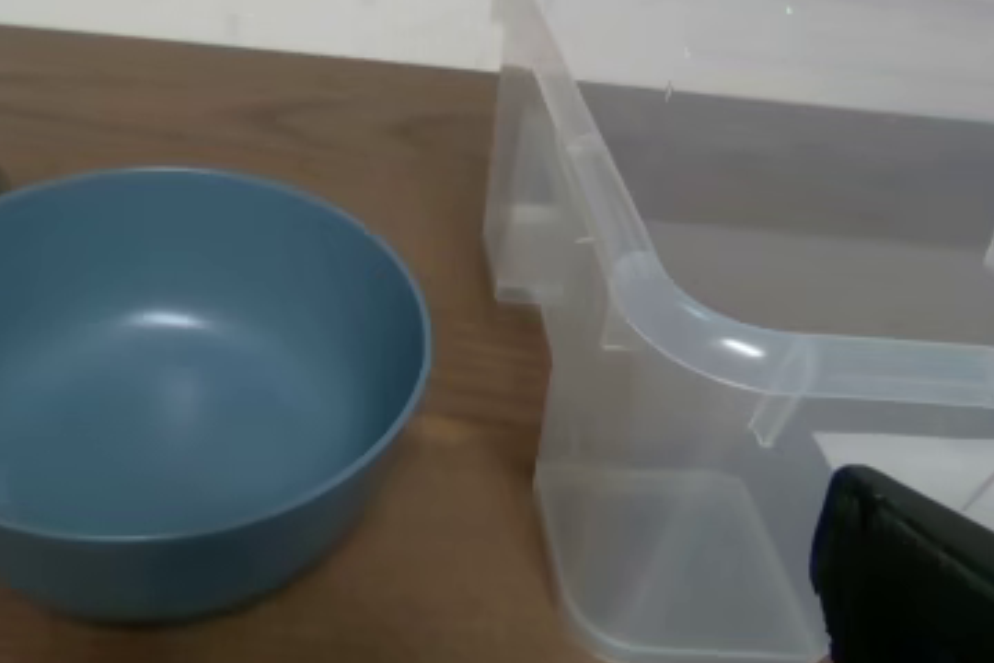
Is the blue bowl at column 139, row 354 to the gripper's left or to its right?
Hmm, left.
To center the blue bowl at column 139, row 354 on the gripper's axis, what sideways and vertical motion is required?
Move 8.9 cm left and 13.0 cm down.
